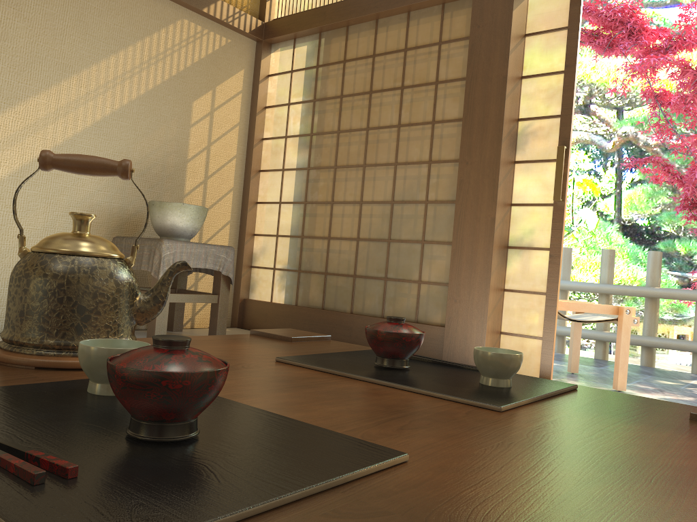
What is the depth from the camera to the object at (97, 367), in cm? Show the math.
Opposite edges: (78, 345), (149, 345)
Actual size across the view ~ 7.7 cm
Apparent size = 149 - 78 = 71 px
Focal length ~ 600 px
Depth = focal length * actual size / apparent size = 600 * 7.7 / 71 = 65.1 cm
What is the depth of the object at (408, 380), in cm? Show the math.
Opposite edges: (278, 357), (541, 399)
Actual size across the view ~ 43.8 cm
Apparent size = sqrt((541 - 278)**2 + (399 - 357)**2) = 266 px
Depth = focal length * actual size / apparent size = 600 * 43.8 / 266 = 98.8 cm
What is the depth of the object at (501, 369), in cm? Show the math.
Opposite edges: (473, 358), (523, 358)
Actual size across the view ~ 7.6 cm
Apparent size = 523 - 473 = 50 px
Depth = focal length * actual size / apparent size = 600 * 7.6 / 50 = 91.2 cm
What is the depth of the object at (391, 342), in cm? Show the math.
Opposite edges: (365, 336), (424, 336)
Actual size across the view ~ 9.7 cm
Apparent size = 424 - 365 = 59 px
Depth = focal length * actual size / apparent size = 600 * 9.7 / 59 = 98.6 cm
